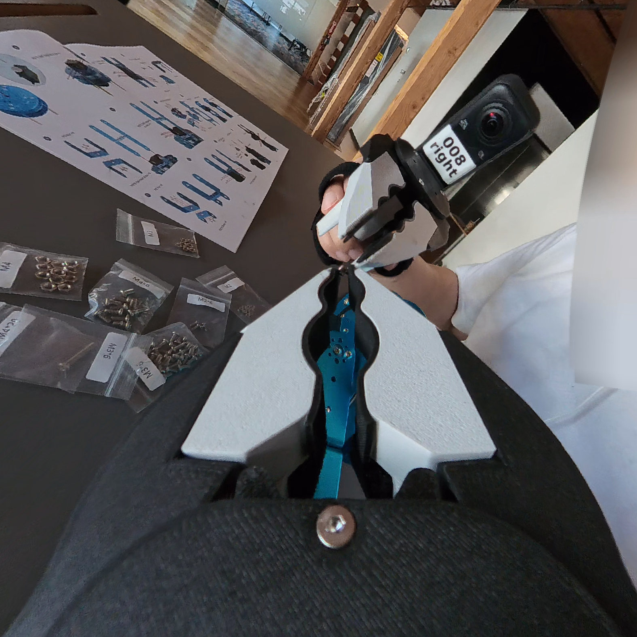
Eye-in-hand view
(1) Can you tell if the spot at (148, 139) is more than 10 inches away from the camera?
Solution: yes
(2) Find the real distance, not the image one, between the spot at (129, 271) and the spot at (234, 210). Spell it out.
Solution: seven inches
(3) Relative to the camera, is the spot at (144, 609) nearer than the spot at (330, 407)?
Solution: yes
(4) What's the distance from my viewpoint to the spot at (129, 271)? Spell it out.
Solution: ten inches
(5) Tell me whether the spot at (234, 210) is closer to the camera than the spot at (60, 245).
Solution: no
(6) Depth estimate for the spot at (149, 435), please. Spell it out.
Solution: three inches
